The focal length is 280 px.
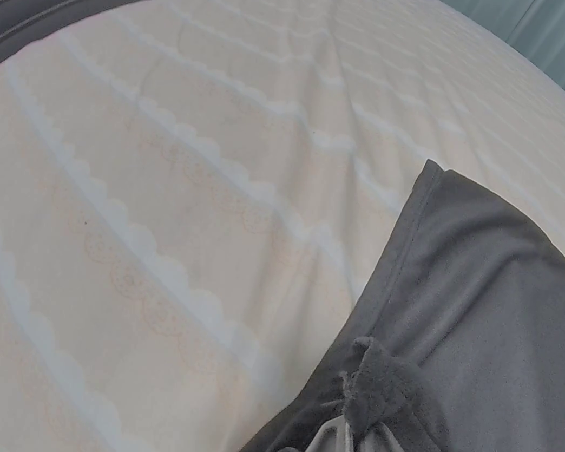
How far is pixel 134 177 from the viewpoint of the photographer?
193 millimetres

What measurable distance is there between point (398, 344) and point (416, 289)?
40 millimetres

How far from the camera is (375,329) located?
0.143 m

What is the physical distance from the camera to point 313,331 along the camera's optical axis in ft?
0.470

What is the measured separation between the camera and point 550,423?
0.106 m

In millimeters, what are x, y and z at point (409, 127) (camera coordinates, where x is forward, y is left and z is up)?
(262, -122, 104)

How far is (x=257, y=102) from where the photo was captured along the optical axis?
0.253m

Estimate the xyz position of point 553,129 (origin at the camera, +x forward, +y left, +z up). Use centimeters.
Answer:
(38.9, -51.1, 22.4)

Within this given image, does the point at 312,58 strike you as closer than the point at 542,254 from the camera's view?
No

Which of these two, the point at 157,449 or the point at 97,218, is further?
the point at 97,218

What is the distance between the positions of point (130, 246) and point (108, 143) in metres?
0.099

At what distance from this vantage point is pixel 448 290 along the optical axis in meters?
0.157

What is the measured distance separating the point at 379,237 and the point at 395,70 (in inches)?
11.14

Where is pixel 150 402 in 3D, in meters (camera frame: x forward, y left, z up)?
(0.119, 0.069, -0.081)

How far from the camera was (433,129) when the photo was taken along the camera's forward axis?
269 millimetres

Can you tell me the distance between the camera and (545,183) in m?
0.266

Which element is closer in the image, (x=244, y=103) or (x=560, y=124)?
(x=244, y=103)

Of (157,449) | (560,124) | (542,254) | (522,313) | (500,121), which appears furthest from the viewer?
(560,124)

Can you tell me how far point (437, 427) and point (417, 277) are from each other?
0.092m

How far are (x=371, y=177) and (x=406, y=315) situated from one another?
111 mm

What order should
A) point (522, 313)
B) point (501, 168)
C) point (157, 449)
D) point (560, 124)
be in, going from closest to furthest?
point (157, 449)
point (522, 313)
point (501, 168)
point (560, 124)

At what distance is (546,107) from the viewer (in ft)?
1.495

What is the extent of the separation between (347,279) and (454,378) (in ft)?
0.294
